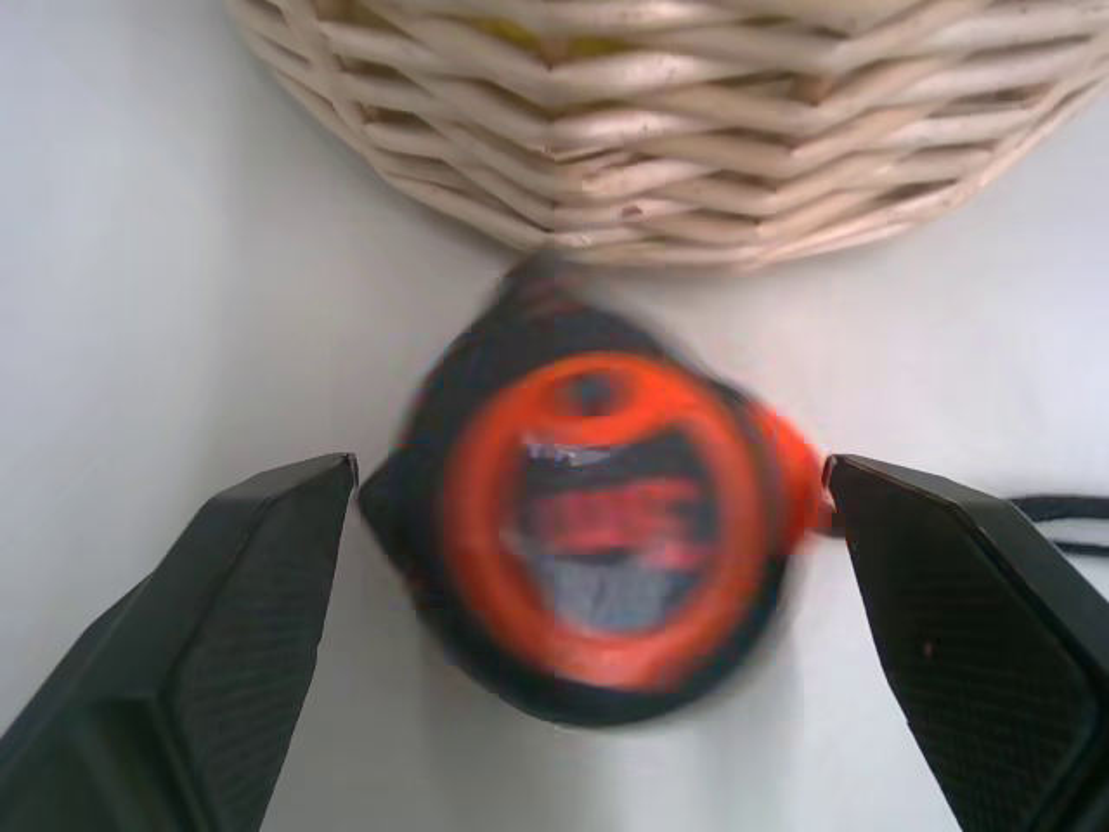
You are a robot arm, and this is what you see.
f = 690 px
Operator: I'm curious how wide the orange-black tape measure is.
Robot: Roughly 5.3 cm.
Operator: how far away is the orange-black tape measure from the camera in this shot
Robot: Around 7.7 cm.
